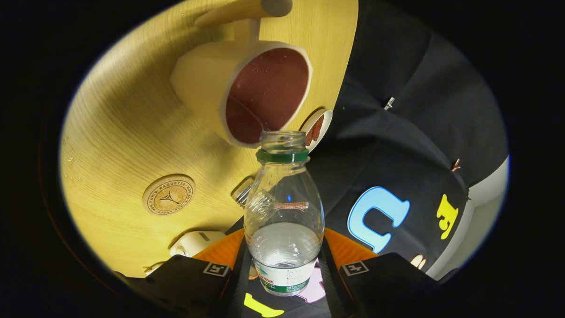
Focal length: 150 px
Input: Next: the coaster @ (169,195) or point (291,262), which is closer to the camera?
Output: point (291,262)
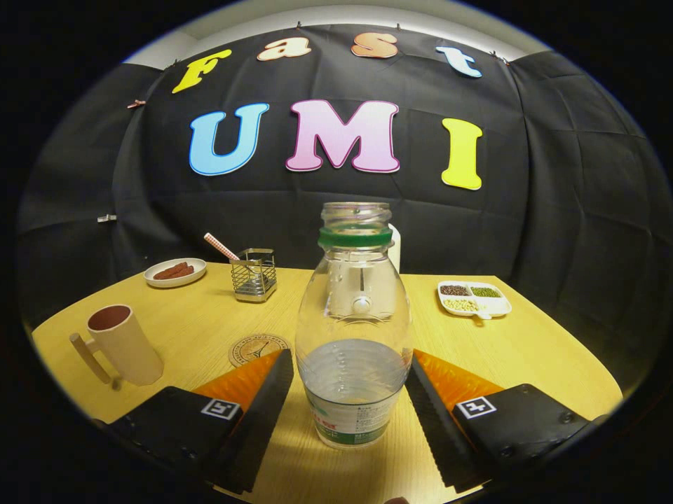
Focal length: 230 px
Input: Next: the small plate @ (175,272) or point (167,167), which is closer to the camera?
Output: small plate @ (175,272)
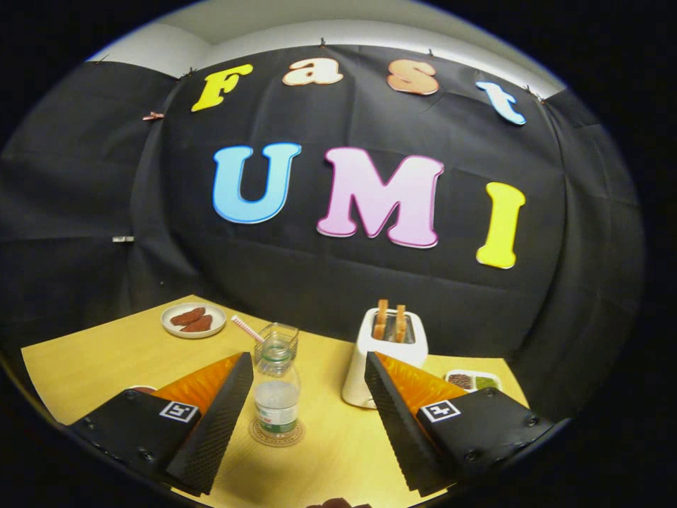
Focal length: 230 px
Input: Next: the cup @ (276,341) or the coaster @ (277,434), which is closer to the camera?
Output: coaster
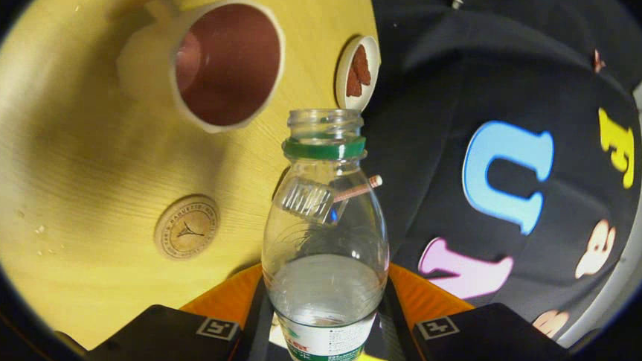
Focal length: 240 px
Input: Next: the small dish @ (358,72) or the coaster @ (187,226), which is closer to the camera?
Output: coaster
